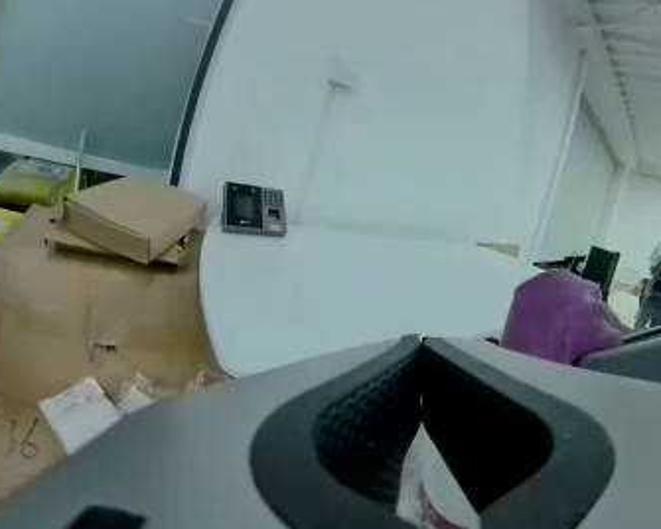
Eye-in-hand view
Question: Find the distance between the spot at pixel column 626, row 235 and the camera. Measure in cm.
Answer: Approximately 338.6 centimeters.

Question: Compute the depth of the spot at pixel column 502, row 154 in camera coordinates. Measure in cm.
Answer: Approximately 139.7 centimeters.

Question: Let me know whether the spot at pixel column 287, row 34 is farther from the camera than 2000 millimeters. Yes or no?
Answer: No.

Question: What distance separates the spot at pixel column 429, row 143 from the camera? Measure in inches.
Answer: Approximately 43.6 inches.

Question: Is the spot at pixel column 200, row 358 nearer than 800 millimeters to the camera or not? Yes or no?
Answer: Yes.

